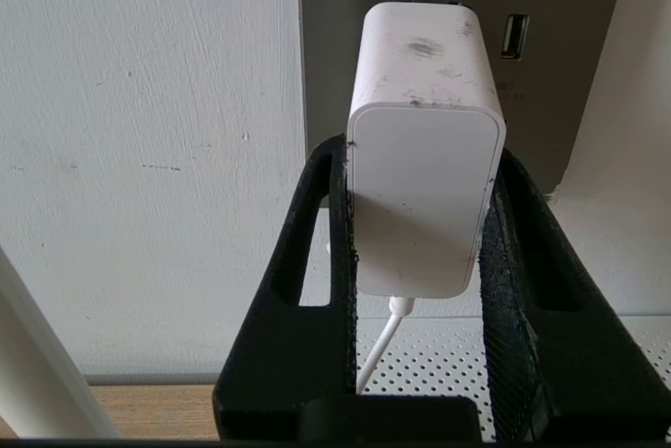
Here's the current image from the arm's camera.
### Sliding the dark grey wall socket at column 571, row 42 away from the white adapter at column 423, row 183? Push it left or right, as the camera sees it?
right

### From the camera's viewpoint, should the dark grey wall socket at column 571, row 42 be moved right or left to close the sideways gap to the white adapter at column 423, row 183?
left

### If each object's y is its pixel distance from the top edge of the image, which is farther from zero, the dark grey wall socket at column 571, row 42 or the white adapter at column 423, row 183?
the white adapter

